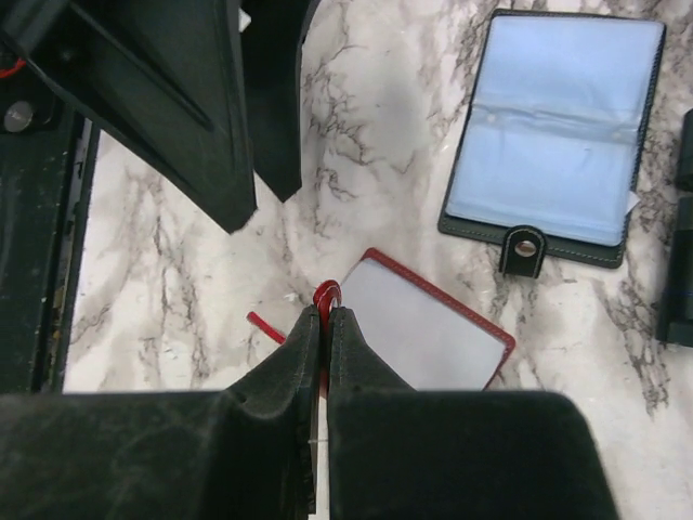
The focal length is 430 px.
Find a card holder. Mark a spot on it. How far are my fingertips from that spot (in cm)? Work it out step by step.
Where the fingertips would meet: at (333, 318), depth ≈ 14.9 cm
Card holder: at (547, 161), depth ≈ 24.9 cm
Forward = object depth - fingertip depth = 24.9 - 14.9 = 10.0 cm
Right of the fingertips ≈ 12.3 cm
Down from the fingertips ≈ -7.9 cm
Straight-line distance = √(forward² + right² + down²) = √(10.0² + 12.3² + (-7.9)²) = 17.7 cm
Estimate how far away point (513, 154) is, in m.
0.256
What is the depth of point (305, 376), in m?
0.088
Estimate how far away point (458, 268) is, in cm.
25.7
